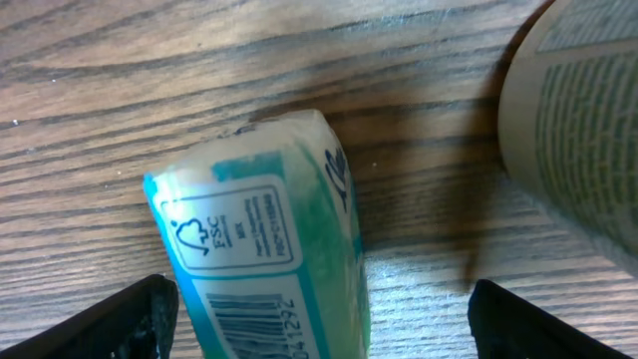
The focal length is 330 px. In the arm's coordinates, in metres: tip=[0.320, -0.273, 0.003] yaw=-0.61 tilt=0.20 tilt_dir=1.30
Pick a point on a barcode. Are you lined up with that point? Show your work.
Barcode: at (253, 323)
Going straight down, the gripper lands at: (319, 276)
Gap right in the image ~ -0.006 m
Gap up in the image ~ 0.025 m (measured parallel to the ground, though from here the point appears below the landing spot)
Image right, in the arm's axes = (cos(yaw), sin(yaw)) = (cos(-0.61), sin(-0.61)) = (0.820, -0.573)
Image up, in the arm's axes = (-sin(yaw), cos(yaw)) = (0.573, 0.820)
Move = gap right * image right + gap up * image up = -0.006 * (0.820, -0.573) + 0.025 * (0.573, 0.820) = (0.009, 0.024) m
Target = tip + move = (0.320, -0.273) + (0.009, 0.024) = (0.329, -0.249) m
Length of the move = sqrt(0.009**2 + 0.024**2) = 0.026 m
Lined up (within 0.02 m)? 0.026 >= 0.02, so no
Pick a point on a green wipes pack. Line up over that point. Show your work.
Green wipes pack: at (253, 205)
Going straight down, the gripper lands at: (319, 276)
Gap right in the image ~ -0.005 m
Gap up in the image ~ 0.043 m
Image right, in the arm's axes = (cos(yaw), sin(yaw)) = (cos(-0.61), sin(-0.61)) = (0.820, -0.573)
Image up, in the arm's axes = (-sin(yaw), cos(yaw)) = (0.573, 0.820)
Move = gap right * image right + gap up * image up = -0.005 * (0.820, -0.573) + 0.043 * (0.573, 0.820) = (0.021, 0.038) m
Target = tip + move = (0.320, -0.273) + (0.021, 0.038) = (0.341, -0.235) m
Length of the move = sqrt(0.021**2 + 0.038**2) = 0.043 m
Lined up before moving (within 0.02 m)? 0.043 >= 0.02, so no
